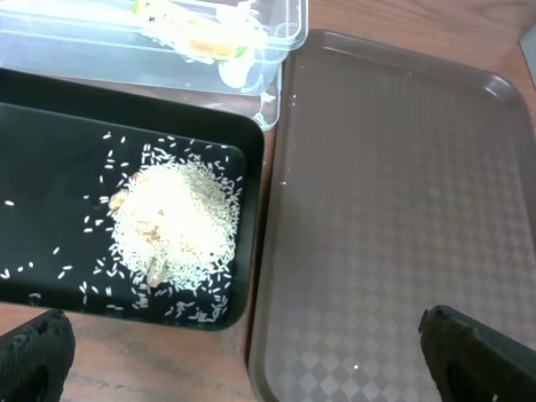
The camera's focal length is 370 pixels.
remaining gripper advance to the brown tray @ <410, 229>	0.244 m
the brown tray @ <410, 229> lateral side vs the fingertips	Right
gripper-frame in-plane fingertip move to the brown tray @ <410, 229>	0.164 m to the right, 0.118 m down
